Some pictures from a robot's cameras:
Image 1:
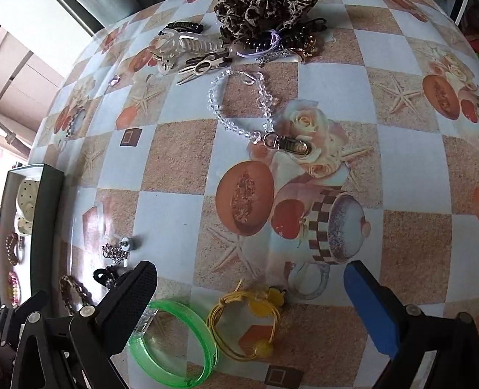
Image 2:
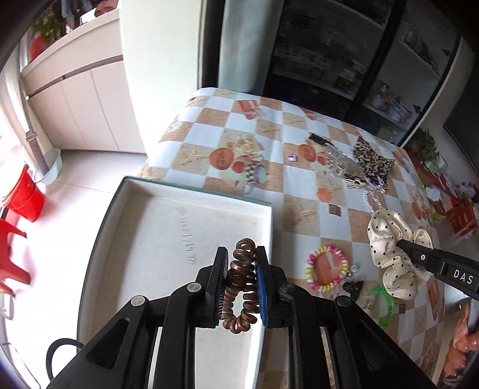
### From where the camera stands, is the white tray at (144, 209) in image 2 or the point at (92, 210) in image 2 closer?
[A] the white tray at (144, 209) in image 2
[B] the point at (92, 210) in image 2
[A] the white tray at (144, 209) in image 2

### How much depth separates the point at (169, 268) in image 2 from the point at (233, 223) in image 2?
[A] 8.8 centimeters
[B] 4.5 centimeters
[B] 4.5 centimeters

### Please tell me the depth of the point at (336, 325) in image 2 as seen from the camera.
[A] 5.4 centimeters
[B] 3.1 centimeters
[A] 5.4 centimeters

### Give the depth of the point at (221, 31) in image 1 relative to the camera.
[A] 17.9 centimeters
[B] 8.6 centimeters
[A] 17.9 centimeters

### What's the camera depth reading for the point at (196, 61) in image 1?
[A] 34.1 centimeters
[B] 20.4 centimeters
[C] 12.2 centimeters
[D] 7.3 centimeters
[B] 20.4 centimeters

